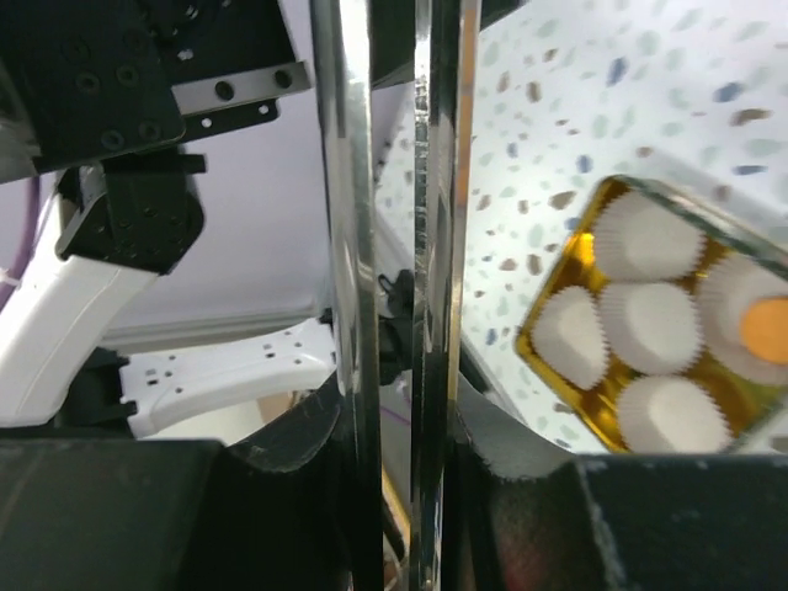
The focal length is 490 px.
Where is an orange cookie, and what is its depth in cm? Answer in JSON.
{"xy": [770, 330], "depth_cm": 29.6}
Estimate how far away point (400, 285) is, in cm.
64.5
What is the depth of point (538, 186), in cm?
45.3
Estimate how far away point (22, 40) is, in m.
0.137
